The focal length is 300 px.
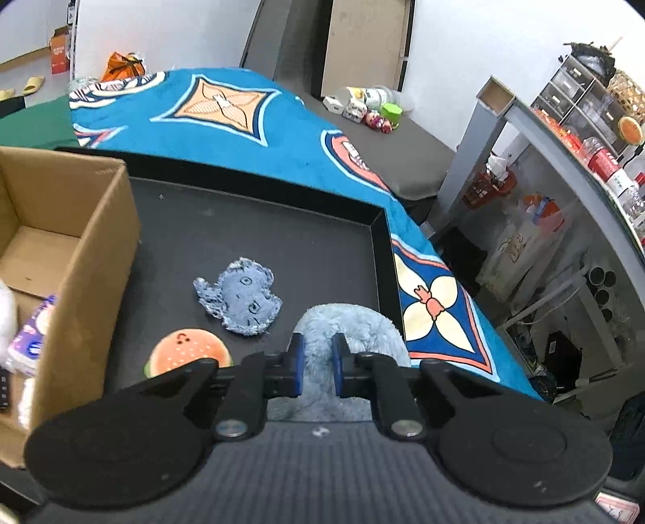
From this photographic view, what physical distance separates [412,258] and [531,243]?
1.282 ft

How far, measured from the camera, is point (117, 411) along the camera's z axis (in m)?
0.056

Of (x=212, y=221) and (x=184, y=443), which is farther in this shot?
(x=212, y=221)

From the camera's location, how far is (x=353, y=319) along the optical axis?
6.53 inches

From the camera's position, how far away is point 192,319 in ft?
0.734

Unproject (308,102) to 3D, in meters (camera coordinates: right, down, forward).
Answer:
(-0.026, -0.371, 0.602)

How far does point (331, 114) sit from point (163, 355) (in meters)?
0.600

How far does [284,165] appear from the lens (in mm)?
380

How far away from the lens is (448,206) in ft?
1.829

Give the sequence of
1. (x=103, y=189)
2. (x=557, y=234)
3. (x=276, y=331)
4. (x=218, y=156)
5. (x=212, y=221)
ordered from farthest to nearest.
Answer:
(x=557, y=234) → (x=218, y=156) → (x=212, y=221) → (x=276, y=331) → (x=103, y=189)

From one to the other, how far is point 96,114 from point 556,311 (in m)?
1.140

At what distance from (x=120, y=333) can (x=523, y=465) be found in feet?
0.818

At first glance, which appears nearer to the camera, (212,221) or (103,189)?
(103,189)

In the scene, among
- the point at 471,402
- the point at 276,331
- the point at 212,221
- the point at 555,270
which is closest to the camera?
the point at 471,402

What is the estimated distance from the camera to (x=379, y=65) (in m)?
0.707

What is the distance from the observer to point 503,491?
3.4cm

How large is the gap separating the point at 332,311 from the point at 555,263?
76.0 centimetres

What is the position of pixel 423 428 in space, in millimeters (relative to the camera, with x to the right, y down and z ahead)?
(23, 36, 57)

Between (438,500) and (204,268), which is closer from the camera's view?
(438,500)

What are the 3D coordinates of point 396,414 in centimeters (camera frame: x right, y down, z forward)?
(1.8, 3.5, 6.3)

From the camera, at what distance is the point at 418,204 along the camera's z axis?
21.30 inches

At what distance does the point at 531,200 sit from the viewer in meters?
0.548

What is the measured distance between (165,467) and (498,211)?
0.800 metres
